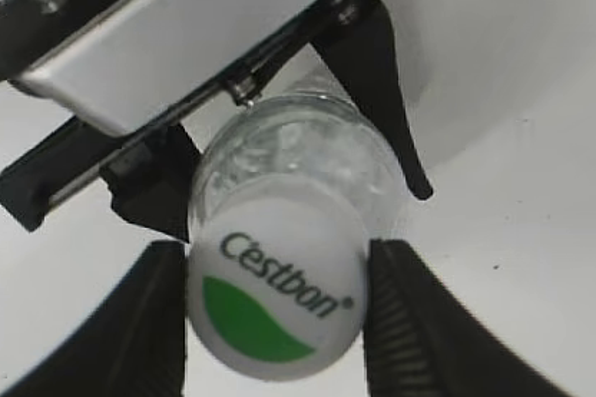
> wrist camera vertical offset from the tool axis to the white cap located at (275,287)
Up: 0.009 m.
